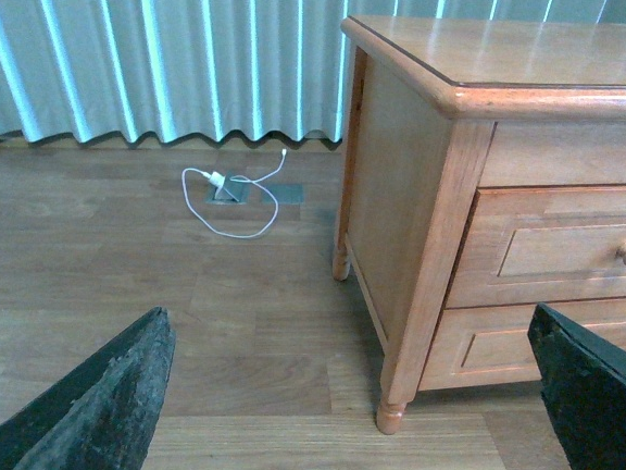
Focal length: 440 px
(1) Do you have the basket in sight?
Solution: Nope
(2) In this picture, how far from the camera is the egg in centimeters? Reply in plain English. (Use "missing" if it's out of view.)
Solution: missing
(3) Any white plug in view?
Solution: Yep
